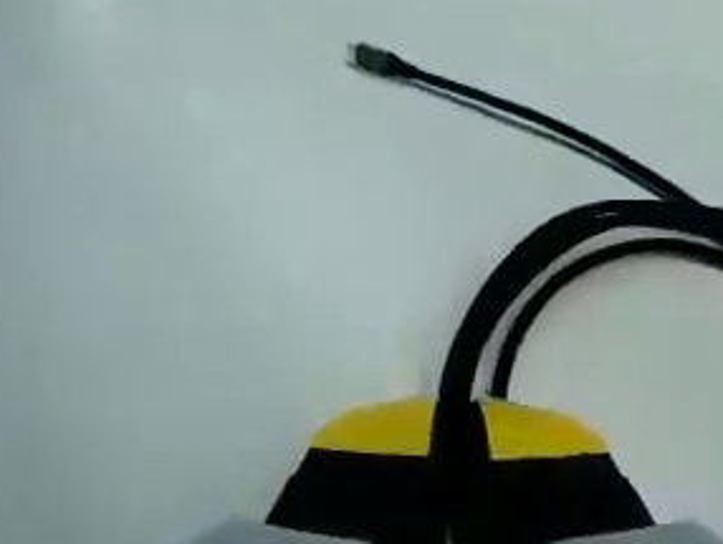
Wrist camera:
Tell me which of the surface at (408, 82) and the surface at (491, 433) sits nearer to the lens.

Measured from the camera, the closer of the surface at (408, 82) and the surface at (491, 433) is the surface at (491, 433).

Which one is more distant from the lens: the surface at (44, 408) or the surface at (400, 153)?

Given the surface at (44, 408) and the surface at (400, 153), the farther one from the lens is the surface at (400, 153).

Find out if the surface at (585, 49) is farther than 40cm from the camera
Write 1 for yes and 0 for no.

0

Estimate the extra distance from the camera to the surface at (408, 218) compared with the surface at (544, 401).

Seen from the camera, the surface at (408, 218) lies further off than the surface at (544, 401) by about 4.3cm.

